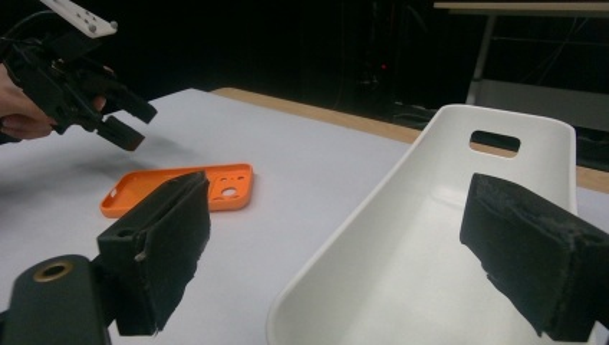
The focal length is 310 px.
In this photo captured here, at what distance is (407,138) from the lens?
1.606 feet

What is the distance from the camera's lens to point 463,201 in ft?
1.016

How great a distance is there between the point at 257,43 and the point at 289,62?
7.09 inches

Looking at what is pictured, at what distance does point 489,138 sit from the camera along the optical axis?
184.1cm

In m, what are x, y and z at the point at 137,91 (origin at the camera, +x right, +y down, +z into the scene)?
(-0.641, -0.308, 1.193)

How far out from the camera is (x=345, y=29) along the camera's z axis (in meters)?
1.454

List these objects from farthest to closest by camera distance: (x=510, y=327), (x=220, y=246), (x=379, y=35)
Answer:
(x=379, y=35), (x=220, y=246), (x=510, y=327)

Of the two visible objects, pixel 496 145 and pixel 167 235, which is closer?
pixel 167 235

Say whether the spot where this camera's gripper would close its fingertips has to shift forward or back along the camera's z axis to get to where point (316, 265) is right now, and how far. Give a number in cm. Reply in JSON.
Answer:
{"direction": "forward", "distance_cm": 2.4}

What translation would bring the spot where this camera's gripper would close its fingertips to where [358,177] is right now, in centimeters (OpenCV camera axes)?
(5.5, 0.1, 25.2)

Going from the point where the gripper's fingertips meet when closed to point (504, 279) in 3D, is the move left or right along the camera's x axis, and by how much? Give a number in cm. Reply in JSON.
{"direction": "right", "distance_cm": 4.0}

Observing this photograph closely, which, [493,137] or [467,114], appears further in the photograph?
[493,137]

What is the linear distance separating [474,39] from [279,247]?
6.771ft

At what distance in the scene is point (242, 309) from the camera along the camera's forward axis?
221mm

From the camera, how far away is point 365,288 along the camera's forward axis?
8.30 inches

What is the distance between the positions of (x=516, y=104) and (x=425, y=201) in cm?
151.8

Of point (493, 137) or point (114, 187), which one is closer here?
point (114, 187)

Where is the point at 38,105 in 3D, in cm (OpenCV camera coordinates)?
(-24.9, -6.2, 29.1)

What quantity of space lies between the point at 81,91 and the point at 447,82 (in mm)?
2158

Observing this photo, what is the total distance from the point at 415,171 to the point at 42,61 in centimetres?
35.4

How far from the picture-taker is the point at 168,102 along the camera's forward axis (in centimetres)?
61.1

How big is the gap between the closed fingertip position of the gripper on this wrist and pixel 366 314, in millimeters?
139

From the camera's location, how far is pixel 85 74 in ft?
1.100

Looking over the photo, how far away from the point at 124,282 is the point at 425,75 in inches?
90.22

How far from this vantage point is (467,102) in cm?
157.3

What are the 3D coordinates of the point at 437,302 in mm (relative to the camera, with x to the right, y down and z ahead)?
(94, 93, 219)

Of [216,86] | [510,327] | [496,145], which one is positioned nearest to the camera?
[510,327]
